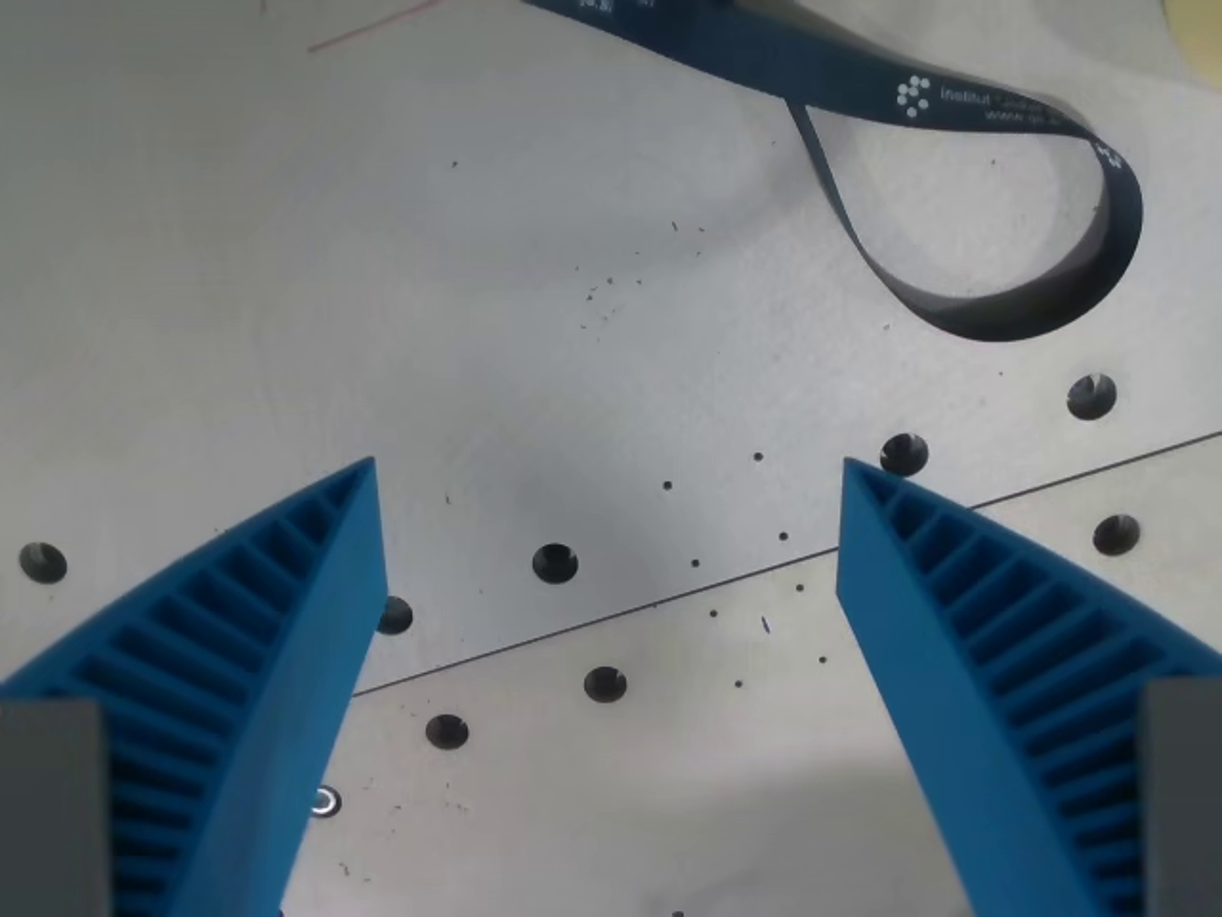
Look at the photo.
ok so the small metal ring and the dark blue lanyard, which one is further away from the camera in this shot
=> the small metal ring
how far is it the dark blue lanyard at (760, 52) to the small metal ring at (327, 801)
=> 35.2 centimeters
